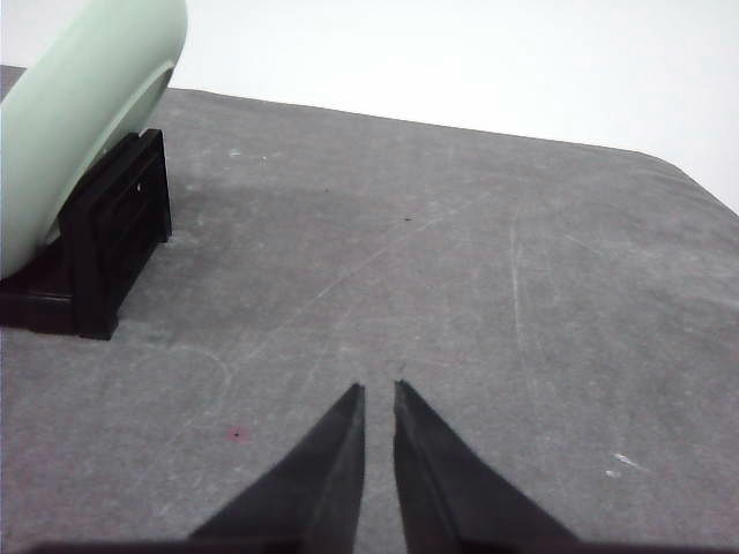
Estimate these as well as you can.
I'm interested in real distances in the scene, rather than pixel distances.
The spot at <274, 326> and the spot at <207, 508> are 11.9 cm apart.
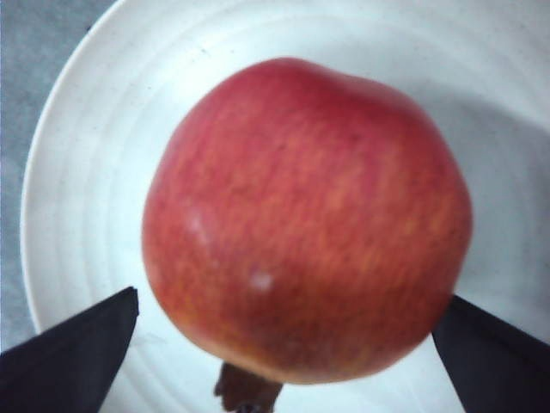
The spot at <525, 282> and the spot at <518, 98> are 5.6 cm apart.
